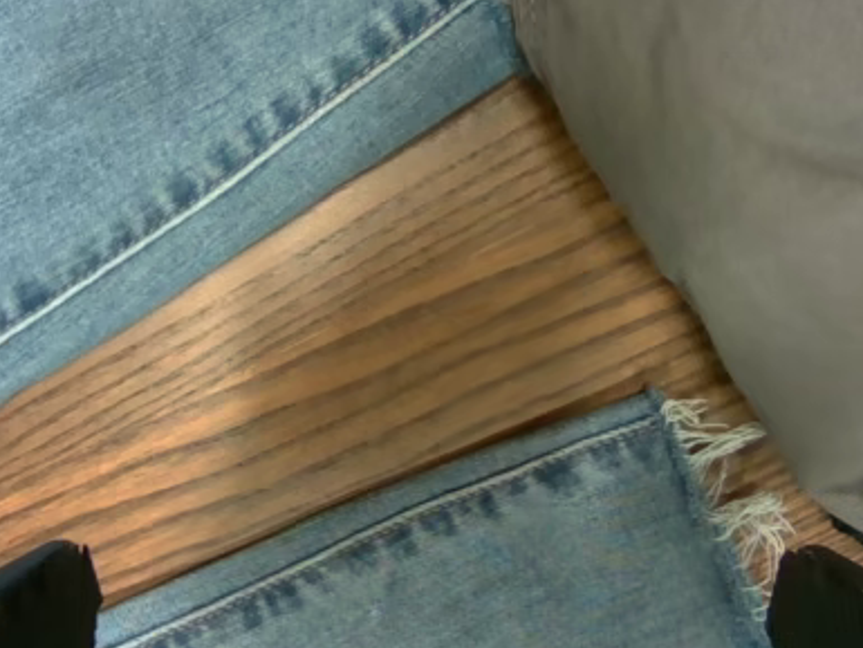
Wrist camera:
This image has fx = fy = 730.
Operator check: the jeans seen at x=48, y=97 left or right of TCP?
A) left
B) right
A) left
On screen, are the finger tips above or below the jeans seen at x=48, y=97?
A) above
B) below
B) below
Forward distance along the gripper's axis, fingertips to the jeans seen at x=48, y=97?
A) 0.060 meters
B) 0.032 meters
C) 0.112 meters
C) 0.112 meters
